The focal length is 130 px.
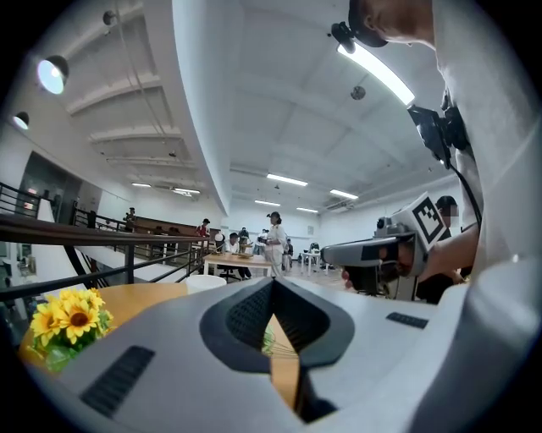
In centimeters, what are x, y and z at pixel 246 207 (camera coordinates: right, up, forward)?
(-114.4, 39.3, 578.9)

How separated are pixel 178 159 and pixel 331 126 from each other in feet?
15.309

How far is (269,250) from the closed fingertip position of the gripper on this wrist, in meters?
2.427

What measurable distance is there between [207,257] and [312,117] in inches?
131.19

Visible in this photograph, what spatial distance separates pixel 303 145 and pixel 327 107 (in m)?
1.197

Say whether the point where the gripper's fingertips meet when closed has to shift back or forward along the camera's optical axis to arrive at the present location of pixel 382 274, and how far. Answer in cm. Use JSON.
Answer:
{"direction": "forward", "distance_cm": 3.4}

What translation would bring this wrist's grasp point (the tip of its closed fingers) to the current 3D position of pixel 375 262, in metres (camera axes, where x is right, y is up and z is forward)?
(0.120, -0.004, 0.018)

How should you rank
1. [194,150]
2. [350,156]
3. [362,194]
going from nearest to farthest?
[194,150] → [350,156] → [362,194]

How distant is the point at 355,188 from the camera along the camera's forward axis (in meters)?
4.886

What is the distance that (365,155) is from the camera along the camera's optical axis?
10.042 ft

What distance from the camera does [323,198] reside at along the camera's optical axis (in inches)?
235.53

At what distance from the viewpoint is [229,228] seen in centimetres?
546.7

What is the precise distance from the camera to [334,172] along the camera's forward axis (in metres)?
4.128

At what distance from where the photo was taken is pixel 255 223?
5.722 meters

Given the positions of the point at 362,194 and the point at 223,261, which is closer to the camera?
the point at 223,261

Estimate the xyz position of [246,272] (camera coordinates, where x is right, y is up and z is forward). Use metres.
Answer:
(-0.556, -1.268, 2.691)

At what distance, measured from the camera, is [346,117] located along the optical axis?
6.849ft

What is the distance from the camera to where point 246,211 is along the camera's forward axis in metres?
5.752

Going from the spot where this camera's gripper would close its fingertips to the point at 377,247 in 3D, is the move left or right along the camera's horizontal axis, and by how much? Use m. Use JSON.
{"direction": "right", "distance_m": 0.123}

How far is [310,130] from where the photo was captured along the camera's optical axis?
2.649m

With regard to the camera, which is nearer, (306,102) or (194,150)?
(194,150)

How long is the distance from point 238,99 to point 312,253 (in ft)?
15.248

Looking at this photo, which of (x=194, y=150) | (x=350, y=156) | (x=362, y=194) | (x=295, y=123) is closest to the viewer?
(x=194, y=150)

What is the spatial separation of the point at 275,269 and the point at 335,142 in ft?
11.146

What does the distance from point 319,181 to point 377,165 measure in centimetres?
216.2

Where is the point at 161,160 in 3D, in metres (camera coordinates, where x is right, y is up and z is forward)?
(-3.841, 1.953, 3.423)

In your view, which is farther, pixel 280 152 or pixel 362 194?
pixel 362 194
